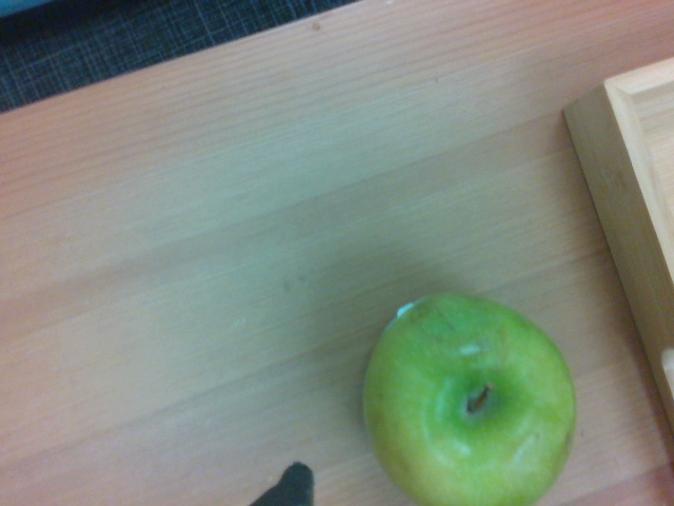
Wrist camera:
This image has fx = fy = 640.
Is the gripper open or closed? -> I can't tell, because only a small dark tip that may be part of the gripper shows at the bottom edge.
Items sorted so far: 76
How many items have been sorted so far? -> 76 items
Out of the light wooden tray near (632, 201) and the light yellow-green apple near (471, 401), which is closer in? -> the light yellow-green apple
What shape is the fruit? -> Roughly round
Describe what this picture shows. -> A green apple sits on a light wooden surface, with part of a wooden tray or box at the right, a dark tip at the bottom edge and dark fabric-like material in the top left corner.
